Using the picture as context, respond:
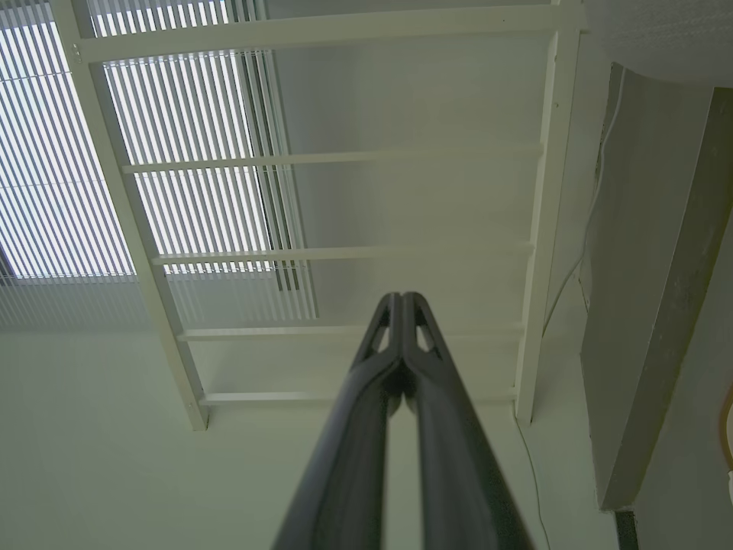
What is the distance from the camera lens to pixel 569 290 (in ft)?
3.317

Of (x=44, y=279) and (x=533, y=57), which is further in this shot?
(x=44, y=279)

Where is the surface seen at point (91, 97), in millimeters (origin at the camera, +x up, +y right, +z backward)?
(326, -504, -696)

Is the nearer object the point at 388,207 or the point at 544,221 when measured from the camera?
the point at 544,221

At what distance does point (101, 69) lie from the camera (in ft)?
2.285

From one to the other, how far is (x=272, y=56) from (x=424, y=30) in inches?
16.03

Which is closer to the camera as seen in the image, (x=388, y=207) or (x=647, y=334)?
(x=647, y=334)

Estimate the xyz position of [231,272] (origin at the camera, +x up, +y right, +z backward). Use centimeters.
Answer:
(0.7, -38.6, -110.3)

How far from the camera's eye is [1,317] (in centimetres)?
134.7

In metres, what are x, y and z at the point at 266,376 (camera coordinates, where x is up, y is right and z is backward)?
(-0.288, -0.280, -1.071)

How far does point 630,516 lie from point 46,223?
1.810 meters

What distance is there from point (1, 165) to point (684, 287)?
1735mm

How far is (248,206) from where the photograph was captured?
1009 mm

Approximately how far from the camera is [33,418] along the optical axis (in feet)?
3.737

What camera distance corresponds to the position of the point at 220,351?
44.10 inches

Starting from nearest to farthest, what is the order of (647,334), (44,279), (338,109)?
(647,334)
(338,109)
(44,279)

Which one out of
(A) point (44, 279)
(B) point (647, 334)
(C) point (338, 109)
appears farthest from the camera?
(A) point (44, 279)

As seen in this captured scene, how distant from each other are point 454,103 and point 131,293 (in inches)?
44.02

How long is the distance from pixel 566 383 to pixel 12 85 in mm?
1678

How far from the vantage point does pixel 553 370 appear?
950 mm

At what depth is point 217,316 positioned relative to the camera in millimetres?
1184

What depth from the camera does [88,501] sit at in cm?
101.1

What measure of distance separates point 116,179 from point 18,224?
736 mm
